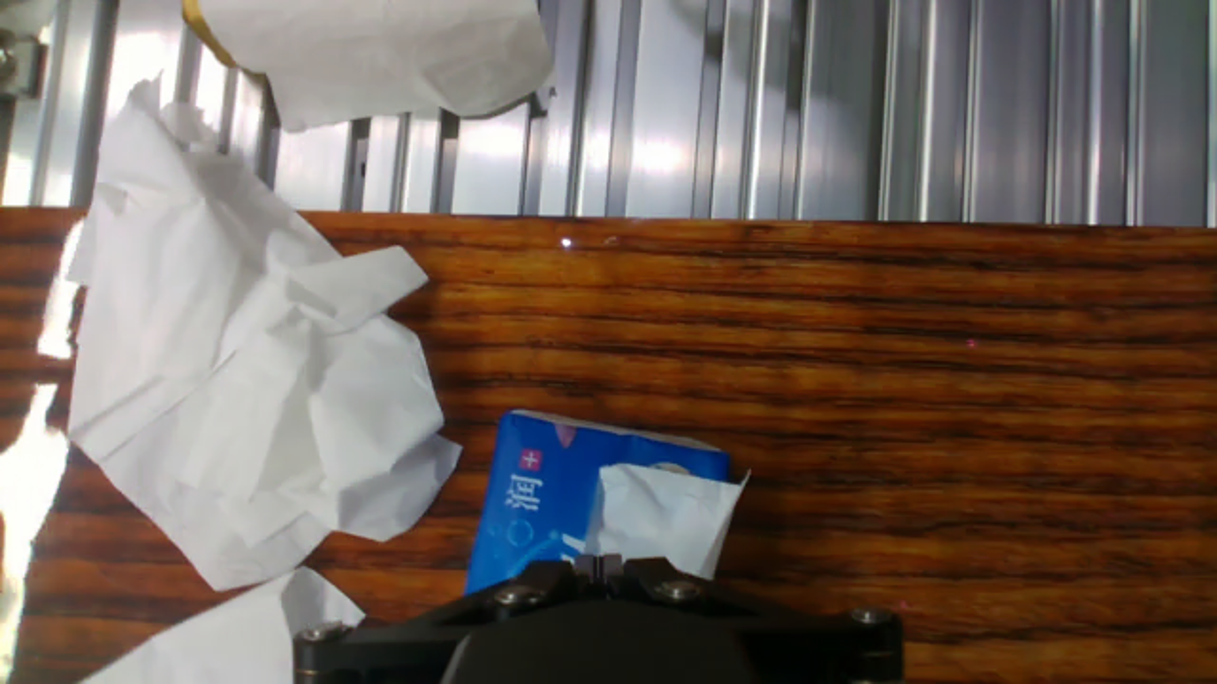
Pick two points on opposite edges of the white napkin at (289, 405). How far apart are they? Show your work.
True span ≈ 18.8 cm
Edge pixels: (74, 261), (431, 501)
Apparent span = √((431 − 74)² + (501 − 261)²) = 430 px
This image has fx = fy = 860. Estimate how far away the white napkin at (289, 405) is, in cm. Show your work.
Depth = focal length × true span / apparent span = 860 × 18.8 / 430 = 37.6 cm
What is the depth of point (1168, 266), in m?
0.398
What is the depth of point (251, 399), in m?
0.364
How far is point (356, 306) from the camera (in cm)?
35.7
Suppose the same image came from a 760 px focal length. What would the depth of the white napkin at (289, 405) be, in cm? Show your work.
Depth = focal length × true span / apparent span = 760 × 18.8 / 430 = 33.2 cm
